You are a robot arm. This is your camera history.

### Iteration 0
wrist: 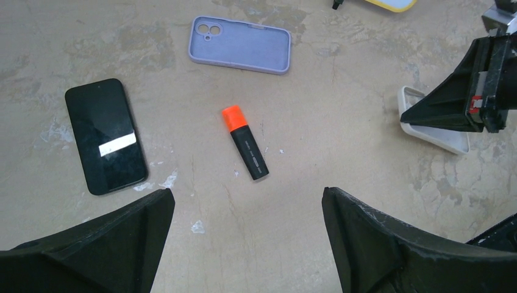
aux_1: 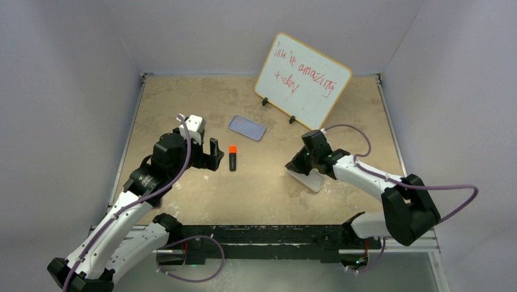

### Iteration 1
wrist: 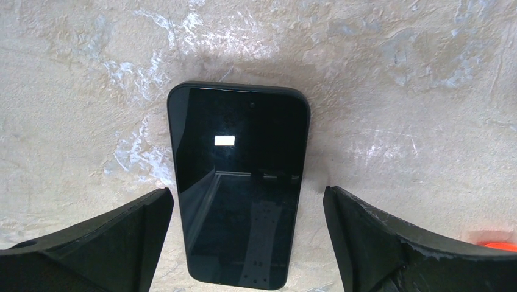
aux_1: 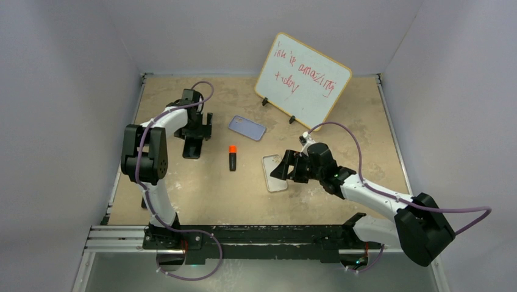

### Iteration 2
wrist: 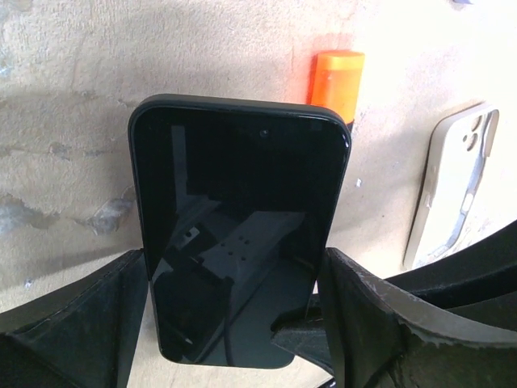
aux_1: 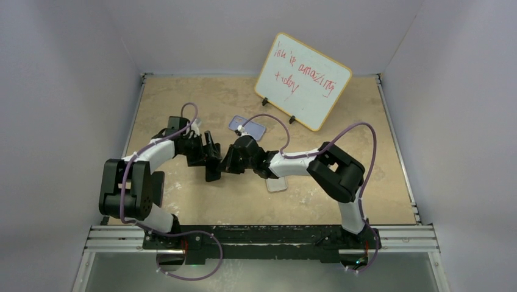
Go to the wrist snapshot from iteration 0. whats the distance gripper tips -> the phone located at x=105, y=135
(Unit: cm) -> 27.0
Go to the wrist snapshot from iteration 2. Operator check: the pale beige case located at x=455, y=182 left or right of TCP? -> right
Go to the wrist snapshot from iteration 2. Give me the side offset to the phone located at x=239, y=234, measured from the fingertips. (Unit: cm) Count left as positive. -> -0.2
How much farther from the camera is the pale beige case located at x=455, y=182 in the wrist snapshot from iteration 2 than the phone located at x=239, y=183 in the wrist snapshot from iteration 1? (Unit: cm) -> 16.3
